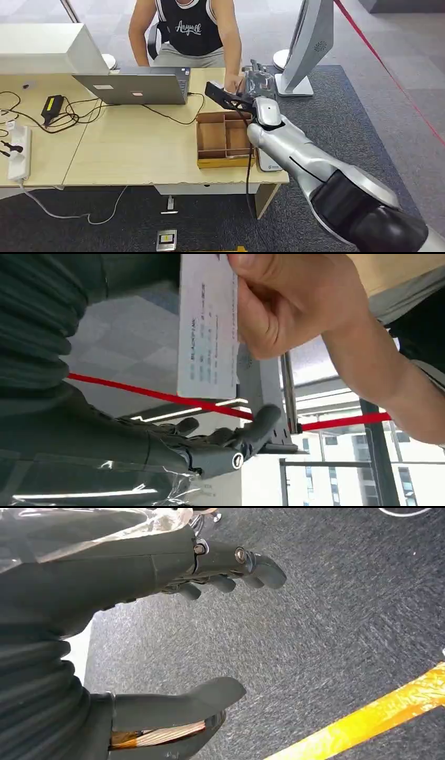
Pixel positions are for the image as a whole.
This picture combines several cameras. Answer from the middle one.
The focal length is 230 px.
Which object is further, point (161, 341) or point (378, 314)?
point (161, 341)

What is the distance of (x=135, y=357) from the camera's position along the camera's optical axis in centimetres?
252.2

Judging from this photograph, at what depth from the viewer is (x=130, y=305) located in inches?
65.46

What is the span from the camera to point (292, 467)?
3.782 metres

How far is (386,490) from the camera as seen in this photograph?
244.2 centimetres

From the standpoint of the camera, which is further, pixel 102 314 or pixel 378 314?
pixel 102 314

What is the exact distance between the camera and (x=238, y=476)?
9.515 ft

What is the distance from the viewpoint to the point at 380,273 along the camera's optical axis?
0.391 m

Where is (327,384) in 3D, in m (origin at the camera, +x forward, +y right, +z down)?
(3.323, 1.537, 0.038)

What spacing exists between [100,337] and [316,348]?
209.7 cm

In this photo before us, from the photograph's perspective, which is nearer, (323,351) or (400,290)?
(400,290)

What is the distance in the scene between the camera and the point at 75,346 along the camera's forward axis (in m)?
2.277

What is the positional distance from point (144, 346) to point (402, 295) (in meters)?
2.108

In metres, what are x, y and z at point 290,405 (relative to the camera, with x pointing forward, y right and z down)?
(1.553, 0.461, 0.161)

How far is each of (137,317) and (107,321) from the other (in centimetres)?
27.4

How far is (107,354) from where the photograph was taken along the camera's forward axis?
8.000 ft

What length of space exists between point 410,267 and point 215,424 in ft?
11.186
